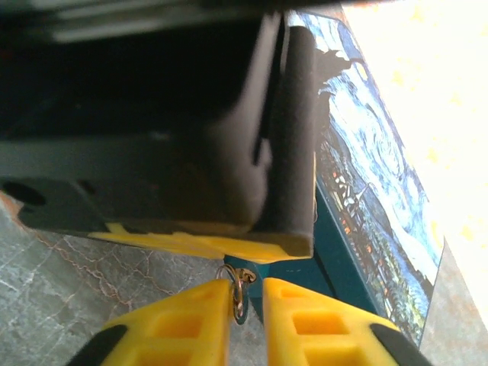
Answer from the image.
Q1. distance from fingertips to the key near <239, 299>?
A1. Approx. 4 millimetres

